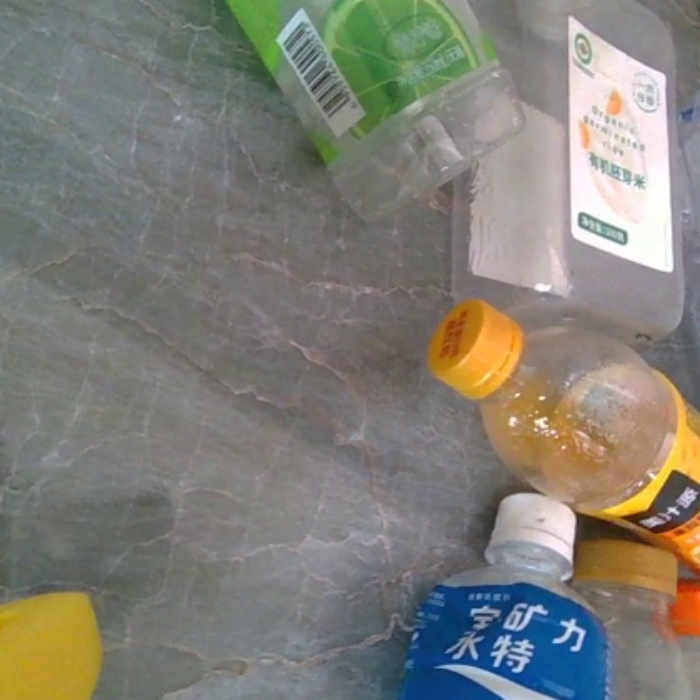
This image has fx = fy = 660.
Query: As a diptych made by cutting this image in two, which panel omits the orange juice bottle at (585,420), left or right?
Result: left
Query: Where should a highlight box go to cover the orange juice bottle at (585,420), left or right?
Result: right
